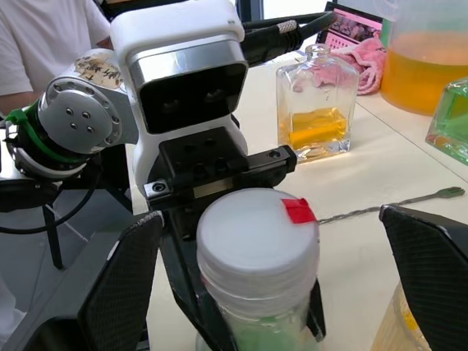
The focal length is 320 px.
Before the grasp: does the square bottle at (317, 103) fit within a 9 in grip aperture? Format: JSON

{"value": true}

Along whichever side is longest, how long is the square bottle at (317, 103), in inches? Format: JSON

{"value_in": 5.7}

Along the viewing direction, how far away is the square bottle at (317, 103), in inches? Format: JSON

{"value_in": 15.9}

